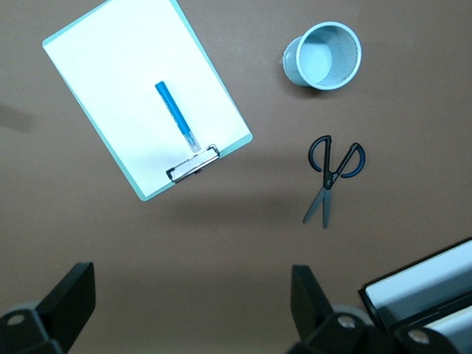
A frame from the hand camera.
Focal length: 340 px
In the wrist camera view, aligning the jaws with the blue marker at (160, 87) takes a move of 7.8 centimetres left and 11.9 centimetres up.
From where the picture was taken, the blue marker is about 54.0 centimetres away.
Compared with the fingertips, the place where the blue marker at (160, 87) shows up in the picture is higher.
